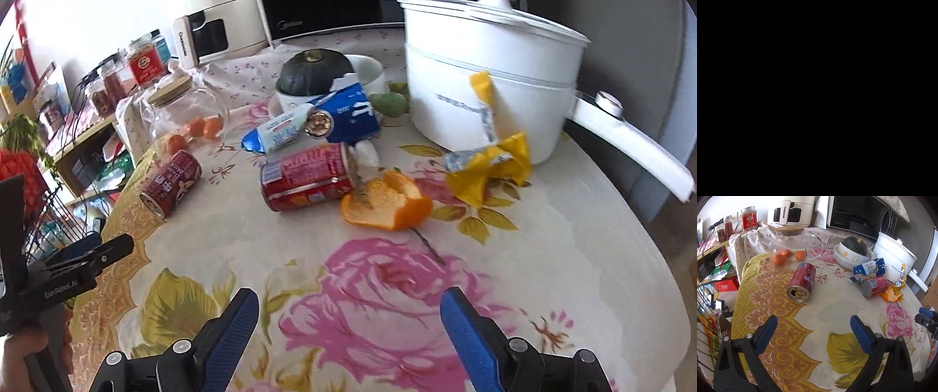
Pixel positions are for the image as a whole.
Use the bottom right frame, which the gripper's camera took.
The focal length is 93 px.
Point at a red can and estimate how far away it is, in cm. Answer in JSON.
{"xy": [801, 282], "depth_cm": 17.0}
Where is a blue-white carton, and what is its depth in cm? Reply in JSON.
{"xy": [869, 269], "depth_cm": 21.3}
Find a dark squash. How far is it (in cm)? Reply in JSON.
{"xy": [855, 246], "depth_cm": 25.9}
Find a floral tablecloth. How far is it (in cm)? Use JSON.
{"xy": [832, 310], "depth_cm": 19.3}
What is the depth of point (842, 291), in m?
0.237
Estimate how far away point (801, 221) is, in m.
0.347
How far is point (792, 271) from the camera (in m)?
0.270
